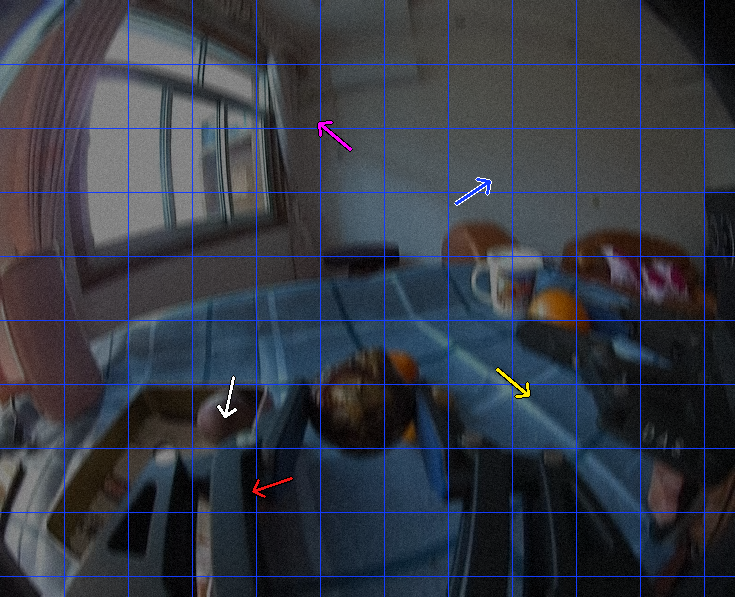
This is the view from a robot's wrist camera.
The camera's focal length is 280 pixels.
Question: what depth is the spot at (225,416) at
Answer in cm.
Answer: 19

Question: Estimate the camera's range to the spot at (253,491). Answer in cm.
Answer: 6

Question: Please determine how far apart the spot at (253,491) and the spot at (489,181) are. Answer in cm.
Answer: 262

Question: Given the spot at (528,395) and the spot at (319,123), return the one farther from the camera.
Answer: spot at (319,123)

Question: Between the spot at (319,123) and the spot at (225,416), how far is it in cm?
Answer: 273

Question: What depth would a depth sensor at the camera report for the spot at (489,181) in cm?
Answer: 207

